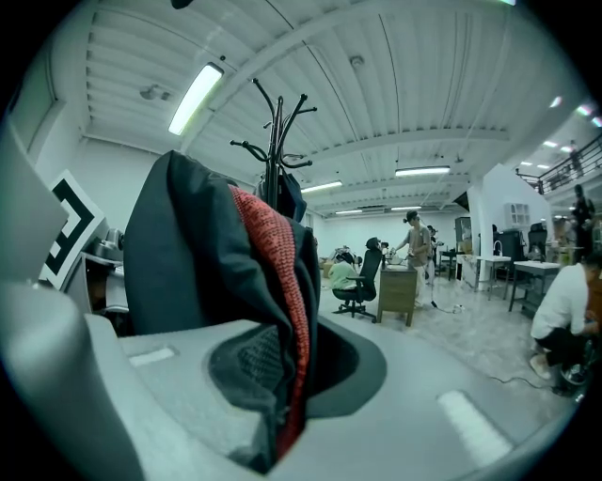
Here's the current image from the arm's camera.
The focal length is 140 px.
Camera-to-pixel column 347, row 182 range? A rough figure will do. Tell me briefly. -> Roughly 12 feet.
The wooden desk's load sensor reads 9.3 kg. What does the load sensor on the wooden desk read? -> 9.3 kg
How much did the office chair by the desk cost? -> I can't tell what the chair cost from a photo.
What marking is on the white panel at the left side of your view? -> It has a bold black, blocky marking with angular shapes.
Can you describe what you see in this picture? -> A fisheye view of a large white workshop or office shows dark and red fabric close to my gripper, a black coat rack behind it, and people among desks and chairs in the background.
